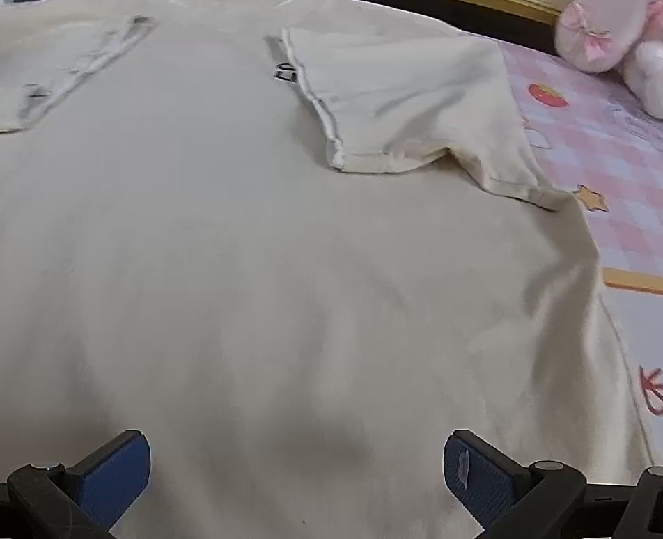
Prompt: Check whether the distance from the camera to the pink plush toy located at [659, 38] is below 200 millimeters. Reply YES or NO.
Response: NO

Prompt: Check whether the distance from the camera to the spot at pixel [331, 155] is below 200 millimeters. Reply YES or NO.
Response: NO

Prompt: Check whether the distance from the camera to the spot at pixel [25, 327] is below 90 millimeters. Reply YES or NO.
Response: NO

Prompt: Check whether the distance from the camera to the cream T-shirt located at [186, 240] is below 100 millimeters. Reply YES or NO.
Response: NO

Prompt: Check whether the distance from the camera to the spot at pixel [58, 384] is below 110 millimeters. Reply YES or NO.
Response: NO

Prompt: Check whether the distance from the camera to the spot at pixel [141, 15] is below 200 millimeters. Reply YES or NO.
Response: NO

